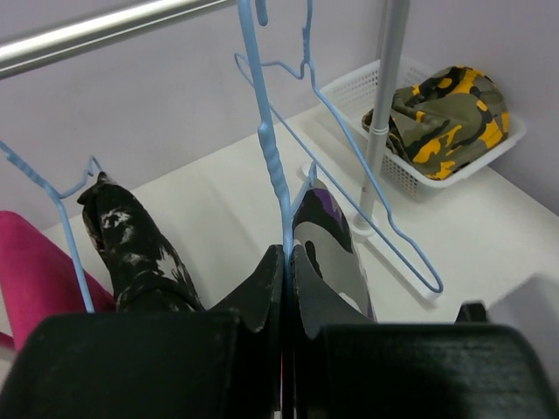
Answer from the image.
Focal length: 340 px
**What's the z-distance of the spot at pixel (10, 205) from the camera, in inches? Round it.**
24 inches

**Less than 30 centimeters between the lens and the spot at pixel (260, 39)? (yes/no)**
no

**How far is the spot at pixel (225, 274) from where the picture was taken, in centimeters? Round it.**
61 centimeters

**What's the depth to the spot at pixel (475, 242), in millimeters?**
615 millimeters

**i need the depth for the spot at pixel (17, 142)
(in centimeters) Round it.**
56 centimeters

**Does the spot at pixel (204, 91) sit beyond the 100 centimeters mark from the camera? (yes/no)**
no

